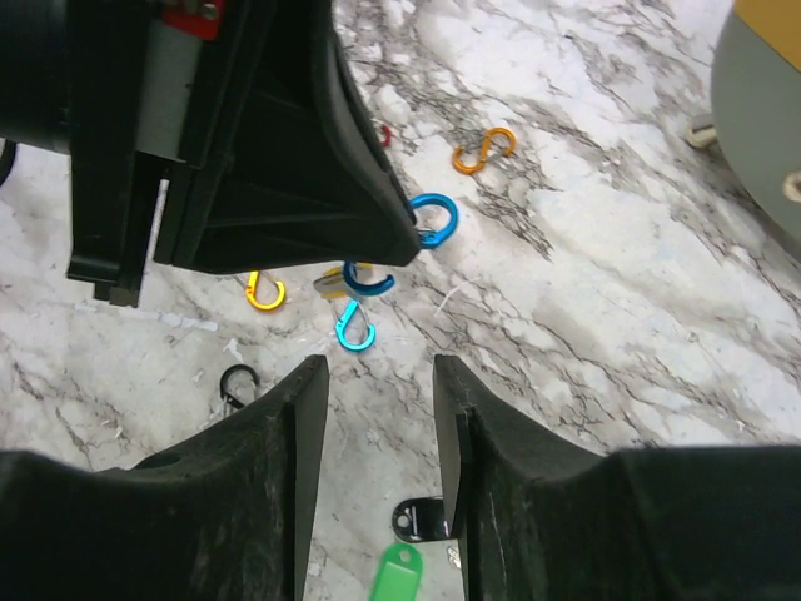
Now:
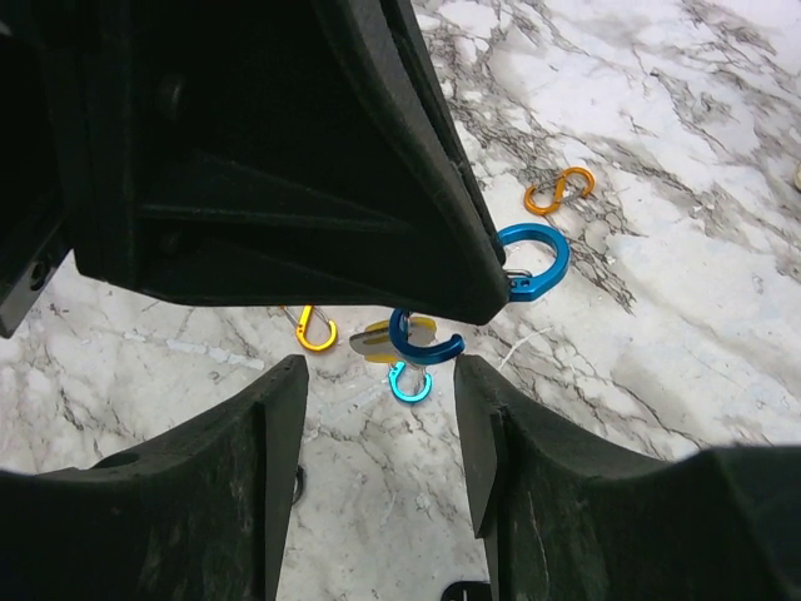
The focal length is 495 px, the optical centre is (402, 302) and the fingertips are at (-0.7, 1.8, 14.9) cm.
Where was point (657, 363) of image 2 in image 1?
[571, 303]
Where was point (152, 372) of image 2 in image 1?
[106, 340]
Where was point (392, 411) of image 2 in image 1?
[340, 359]
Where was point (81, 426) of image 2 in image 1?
[41, 396]
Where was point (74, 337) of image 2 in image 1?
[21, 312]
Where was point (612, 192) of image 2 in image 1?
[532, 150]
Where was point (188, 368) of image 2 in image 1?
[143, 334]
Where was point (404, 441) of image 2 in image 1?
[353, 385]
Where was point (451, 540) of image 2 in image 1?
[399, 466]
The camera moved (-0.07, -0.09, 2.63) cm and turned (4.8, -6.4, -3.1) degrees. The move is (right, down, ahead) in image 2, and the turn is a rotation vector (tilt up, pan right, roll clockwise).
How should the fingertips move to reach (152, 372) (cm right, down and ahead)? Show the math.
Same point in image 1: (106, 340)
Lens distortion: small
Without the rotation = (106, 340) rotated by (-4.8, 6.4, 3.1) degrees = (172, 365)
Shift in x = 172 − 152 = 20 px
Pixels from centre = 172 − 402 = -230 px
Depth = (focal length × move right − pixels from centre × move ahead) ÷ shift = (495 × (-0.07) − (-230) × 2.63) ÷ 20 = (-34.65 − (-604.9)) ÷ 20 = 570.25 ÷ 20 = 28.5 cm
Right of the camera ≈ -14.6 cm
Down from the camera ≈ 4.0 cm
From the fingertips = (right, down, depth) − fingertips = (-14.6, 4.0, 28.5) − (-0.7, 1.8, 14.9) = (-13.9, 2.2, 13.6) cm
Would the fingertips close on that exact spot? no
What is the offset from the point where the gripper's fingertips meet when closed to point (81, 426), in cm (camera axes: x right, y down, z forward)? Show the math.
Same point in image 1: (41, 396)
Lens distortion: small
Without the rotation = (41, 396) rotated by (-4.8, 6.4, 3.1) degrees = (109, 414)
Shift in x = 109 − 81 = 28 px
Pixels from centre = 109 − 402 = -293 px
Depth = (focal length × move right − pixels from centre × move ahead) ÷ shift = (495 × (-0.07) − (-293) × 2.63) ÷ 28 = (-34.65 − (-770.59)) ÷ 28 = 735.94 ÷ 28 = 26.3 cm
Right of the camera ≈ -17.3 cm
Down from the camera ≈ 6.7 cm
From the fingertips = (right, down, depth) − fingertips = (-17.3, 6.7, 26.3) − (-0.7, 1.8, 14.9) = (-16.6, 4.9, 11.4) cm
Would the fingertips close on that exact spot? no
